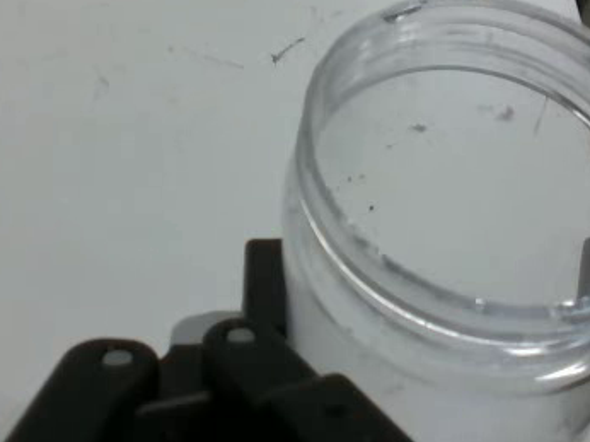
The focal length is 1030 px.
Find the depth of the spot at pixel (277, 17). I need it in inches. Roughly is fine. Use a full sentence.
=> Looking through the camera, the spot at pixel (277, 17) is about 18 in away.
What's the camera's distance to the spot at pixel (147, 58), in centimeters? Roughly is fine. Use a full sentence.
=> The distance between the lens and the spot at pixel (147, 58) is 43 cm.
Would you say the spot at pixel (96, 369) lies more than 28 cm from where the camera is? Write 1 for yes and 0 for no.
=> 0
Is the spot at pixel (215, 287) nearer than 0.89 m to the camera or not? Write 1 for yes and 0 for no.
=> 1
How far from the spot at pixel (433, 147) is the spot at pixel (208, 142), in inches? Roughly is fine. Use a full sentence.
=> The spot at pixel (208, 142) and the spot at pixel (433, 147) sit about 9 in from each other.
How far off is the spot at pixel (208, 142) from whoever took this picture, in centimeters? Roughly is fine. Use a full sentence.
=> Measured from the camera, the spot at pixel (208, 142) is 41 cm away.
